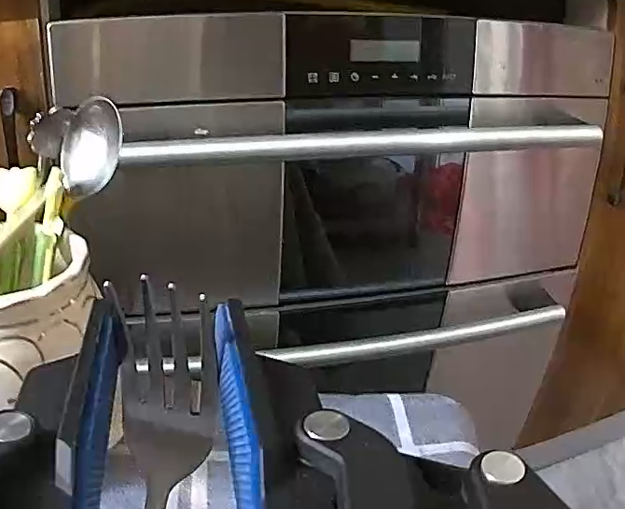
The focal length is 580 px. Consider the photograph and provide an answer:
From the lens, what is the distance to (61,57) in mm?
415

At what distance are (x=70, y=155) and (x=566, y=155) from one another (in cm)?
53.4

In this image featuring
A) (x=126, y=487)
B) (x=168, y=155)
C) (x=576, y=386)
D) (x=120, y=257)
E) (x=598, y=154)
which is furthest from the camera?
(x=576, y=386)

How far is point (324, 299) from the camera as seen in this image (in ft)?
1.961

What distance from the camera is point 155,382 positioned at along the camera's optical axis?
12.5 centimetres

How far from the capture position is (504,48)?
20.67 inches

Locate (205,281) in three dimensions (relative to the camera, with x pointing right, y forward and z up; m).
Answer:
(-0.102, 0.548, -0.026)

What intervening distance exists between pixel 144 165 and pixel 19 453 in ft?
1.278

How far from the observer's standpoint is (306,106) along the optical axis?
1.628 ft

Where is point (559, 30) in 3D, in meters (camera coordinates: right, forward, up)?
(0.273, 0.534, 0.218)

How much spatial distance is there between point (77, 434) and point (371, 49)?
471 millimetres

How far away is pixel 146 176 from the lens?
0.484 meters

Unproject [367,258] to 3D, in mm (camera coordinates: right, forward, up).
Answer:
(56, 588, -4)

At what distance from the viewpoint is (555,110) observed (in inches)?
22.61

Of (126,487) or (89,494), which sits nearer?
(89,494)

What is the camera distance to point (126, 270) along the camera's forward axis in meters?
0.521

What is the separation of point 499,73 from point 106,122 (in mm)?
413

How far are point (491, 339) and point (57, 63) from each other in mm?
565

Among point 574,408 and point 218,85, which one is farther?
point 574,408

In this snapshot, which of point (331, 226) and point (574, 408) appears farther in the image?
point (574, 408)

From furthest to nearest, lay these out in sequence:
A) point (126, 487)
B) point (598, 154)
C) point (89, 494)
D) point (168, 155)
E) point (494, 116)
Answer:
point (598, 154) > point (494, 116) > point (168, 155) > point (126, 487) > point (89, 494)

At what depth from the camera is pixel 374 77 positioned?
0.503 m

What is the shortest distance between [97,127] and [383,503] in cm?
24.8
